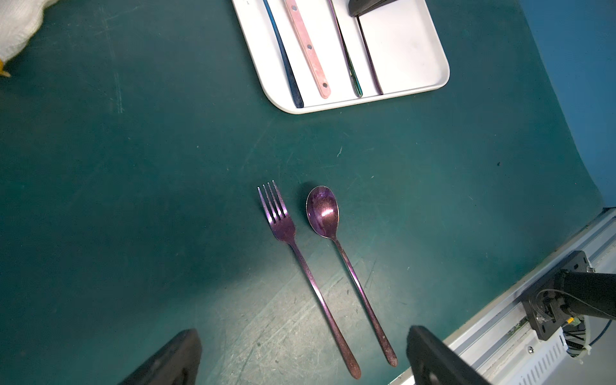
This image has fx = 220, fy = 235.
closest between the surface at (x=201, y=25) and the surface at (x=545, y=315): the surface at (x=201, y=25)
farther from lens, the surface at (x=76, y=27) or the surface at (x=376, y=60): the surface at (x=376, y=60)
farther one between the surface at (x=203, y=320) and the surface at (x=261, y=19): the surface at (x=261, y=19)
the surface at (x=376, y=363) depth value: 23.9 centimeters
